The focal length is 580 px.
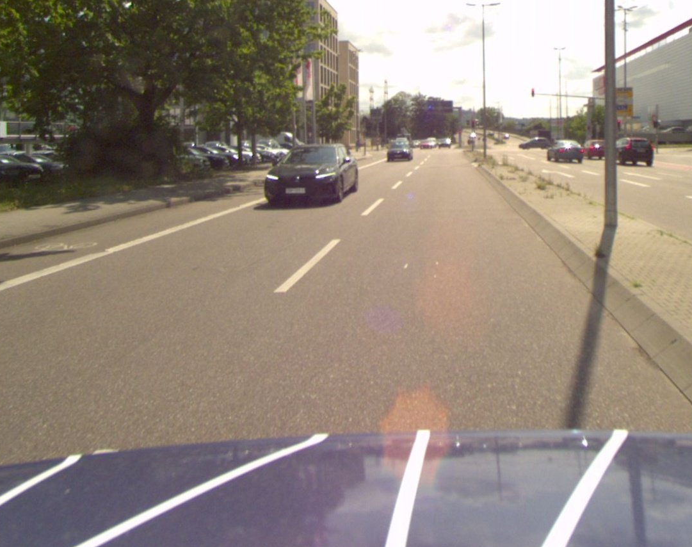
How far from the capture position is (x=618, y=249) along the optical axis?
699cm

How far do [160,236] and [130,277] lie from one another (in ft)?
11.0

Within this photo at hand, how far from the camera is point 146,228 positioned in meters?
12.4

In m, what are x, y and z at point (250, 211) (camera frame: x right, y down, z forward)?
(-2.23, -1.57, 14.59)

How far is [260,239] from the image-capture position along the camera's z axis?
10.3 meters

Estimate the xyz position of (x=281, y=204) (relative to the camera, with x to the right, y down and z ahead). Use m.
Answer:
(-1.55, -1.81, 15.22)

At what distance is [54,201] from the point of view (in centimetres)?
1556

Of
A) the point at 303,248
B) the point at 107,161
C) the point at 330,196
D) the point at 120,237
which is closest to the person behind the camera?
the point at 303,248

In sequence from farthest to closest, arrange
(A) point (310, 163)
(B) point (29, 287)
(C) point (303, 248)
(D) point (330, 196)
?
(A) point (310, 163), (D) point (330, 196), (C) point (303, 248), (B) point (29, 287)

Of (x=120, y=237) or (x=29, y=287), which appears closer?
(x=29, y=287)

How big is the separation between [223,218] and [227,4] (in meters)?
11.1

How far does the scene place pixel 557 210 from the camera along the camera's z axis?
10381 millimetres

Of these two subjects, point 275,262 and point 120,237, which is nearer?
point 275,262

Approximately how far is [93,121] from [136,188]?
5318 millimetres

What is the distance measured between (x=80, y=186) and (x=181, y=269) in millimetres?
12135

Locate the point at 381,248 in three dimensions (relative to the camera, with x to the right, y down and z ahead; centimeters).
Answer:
(58, -41, 898)

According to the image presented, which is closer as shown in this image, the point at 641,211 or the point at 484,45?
the point at 641,211

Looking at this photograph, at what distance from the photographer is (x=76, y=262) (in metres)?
9.38

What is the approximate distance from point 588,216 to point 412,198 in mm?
6544

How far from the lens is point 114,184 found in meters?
19.1

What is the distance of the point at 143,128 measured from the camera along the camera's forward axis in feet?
73.3

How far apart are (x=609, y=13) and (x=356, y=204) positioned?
28.2 feet

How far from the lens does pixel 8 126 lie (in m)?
38.9
